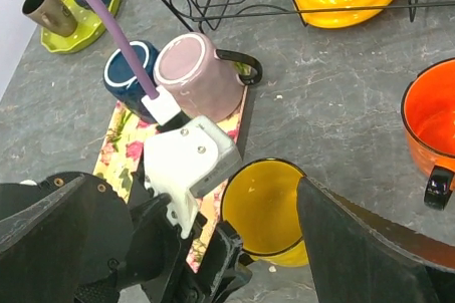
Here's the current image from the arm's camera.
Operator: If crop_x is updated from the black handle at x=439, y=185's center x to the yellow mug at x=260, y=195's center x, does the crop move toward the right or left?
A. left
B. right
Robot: A.
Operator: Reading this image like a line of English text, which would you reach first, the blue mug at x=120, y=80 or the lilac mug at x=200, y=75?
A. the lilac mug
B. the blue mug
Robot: B.
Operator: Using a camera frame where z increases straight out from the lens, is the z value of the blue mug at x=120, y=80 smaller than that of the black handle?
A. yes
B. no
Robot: B.
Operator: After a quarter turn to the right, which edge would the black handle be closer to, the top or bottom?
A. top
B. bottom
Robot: B.
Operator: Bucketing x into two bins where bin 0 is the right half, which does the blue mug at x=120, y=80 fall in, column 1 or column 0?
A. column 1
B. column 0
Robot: A.
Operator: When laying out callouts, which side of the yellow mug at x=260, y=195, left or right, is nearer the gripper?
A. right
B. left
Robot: B.
